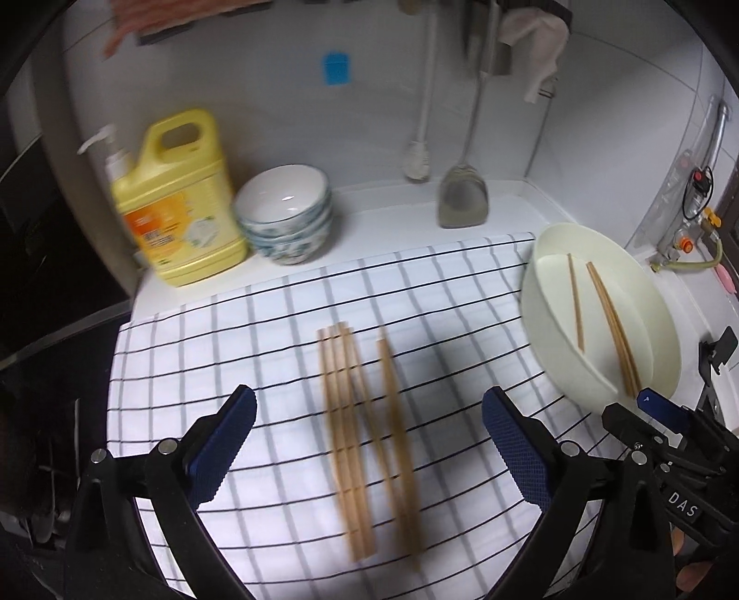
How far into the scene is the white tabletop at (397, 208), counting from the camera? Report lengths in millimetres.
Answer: 448 mm
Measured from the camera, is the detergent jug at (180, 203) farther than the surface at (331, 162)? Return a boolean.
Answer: False
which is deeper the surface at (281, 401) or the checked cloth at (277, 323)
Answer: The checked cloth at (277, 323)
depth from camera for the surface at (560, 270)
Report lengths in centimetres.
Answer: 34.8 cm
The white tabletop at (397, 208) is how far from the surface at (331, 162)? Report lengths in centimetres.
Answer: 13.8 cm
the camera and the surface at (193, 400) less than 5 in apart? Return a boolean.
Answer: False
